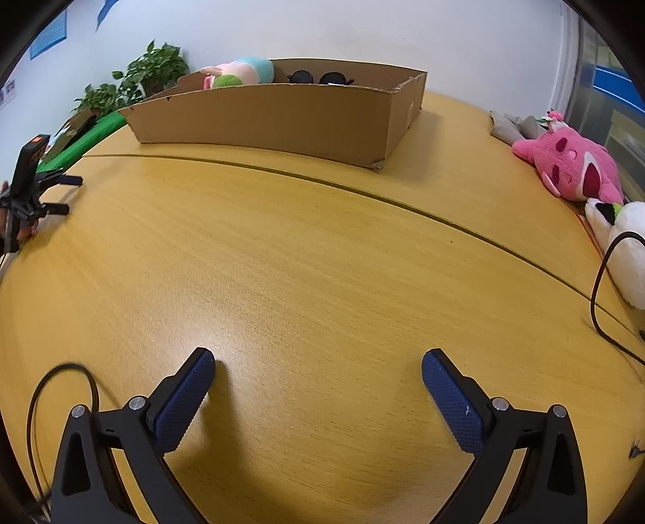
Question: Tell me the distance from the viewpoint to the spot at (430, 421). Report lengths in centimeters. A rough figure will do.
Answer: ~9 cm

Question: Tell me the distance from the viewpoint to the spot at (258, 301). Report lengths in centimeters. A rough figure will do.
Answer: ~13 cm

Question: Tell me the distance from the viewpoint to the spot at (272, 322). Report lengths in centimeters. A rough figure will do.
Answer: ~12 cm

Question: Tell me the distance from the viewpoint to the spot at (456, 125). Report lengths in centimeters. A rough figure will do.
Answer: ~35 cm

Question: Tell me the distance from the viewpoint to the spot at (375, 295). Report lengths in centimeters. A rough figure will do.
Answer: ~13 cm

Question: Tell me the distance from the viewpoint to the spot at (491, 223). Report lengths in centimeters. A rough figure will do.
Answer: ~17 cm

